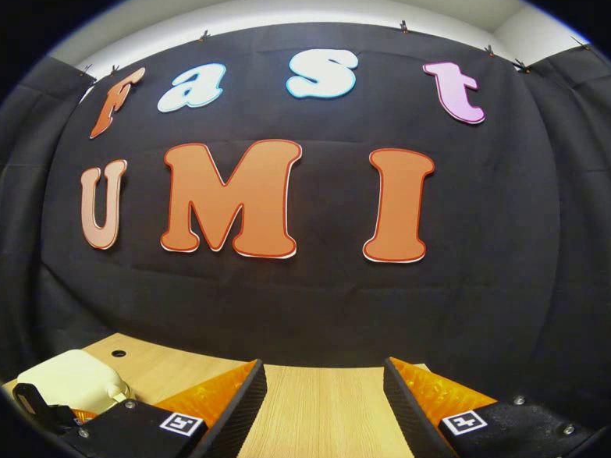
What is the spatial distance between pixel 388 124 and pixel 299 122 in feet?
0.728

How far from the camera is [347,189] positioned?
56.5 cm

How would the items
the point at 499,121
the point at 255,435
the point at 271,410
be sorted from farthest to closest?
the point at 499,121 → the point at 271,410 → the point at 255,435

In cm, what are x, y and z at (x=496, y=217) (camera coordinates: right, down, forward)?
(51.0, -5.1, 53.3)

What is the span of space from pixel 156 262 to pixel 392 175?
66.5 cm

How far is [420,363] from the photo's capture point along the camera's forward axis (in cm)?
59.3

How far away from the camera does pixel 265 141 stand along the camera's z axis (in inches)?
22.70

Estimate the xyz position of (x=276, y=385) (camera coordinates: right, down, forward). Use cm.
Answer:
(-8.5, 46.1, 53.5)

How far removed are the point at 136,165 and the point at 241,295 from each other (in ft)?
1.766

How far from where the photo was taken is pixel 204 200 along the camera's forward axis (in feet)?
1.908

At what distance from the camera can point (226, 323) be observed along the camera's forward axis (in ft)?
2.020

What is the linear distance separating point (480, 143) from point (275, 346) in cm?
86.0

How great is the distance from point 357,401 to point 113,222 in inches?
34.84

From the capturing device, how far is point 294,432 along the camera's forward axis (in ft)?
1.158

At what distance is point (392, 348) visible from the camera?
23.59 inches

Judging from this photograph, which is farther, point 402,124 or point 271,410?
point 402,124

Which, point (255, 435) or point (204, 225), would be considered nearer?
point (255, 435)

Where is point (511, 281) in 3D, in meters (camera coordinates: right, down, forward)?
(0.594, 0.155, 0.530)

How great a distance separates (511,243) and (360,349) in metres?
0.551

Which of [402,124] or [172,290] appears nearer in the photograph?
[402,124]

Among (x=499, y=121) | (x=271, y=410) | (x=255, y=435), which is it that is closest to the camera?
(x=255, y=435)

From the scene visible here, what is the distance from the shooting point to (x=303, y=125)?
0.575 meters

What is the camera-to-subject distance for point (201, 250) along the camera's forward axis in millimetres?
591
